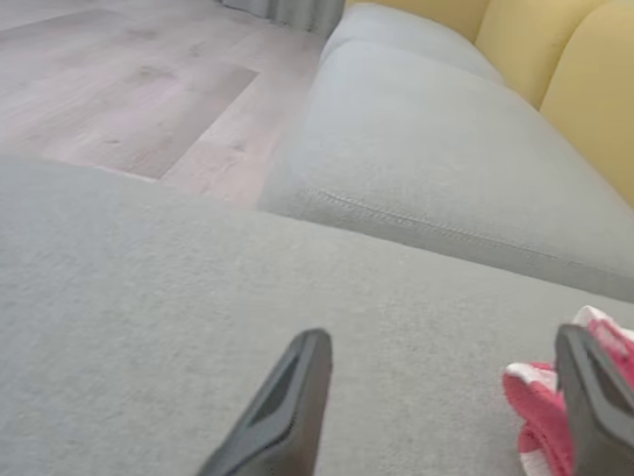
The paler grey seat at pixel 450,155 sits 0.74 m from the camera.
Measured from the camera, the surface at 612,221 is 0.72 m away.
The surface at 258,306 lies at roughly 0.33 m from the camera.
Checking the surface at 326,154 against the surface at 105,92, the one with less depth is the surface at 326,154.
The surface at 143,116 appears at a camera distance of 1.64 m.
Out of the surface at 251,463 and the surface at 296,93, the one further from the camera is the surface at 296,93.
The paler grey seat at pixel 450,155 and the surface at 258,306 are 0.48 m apart.
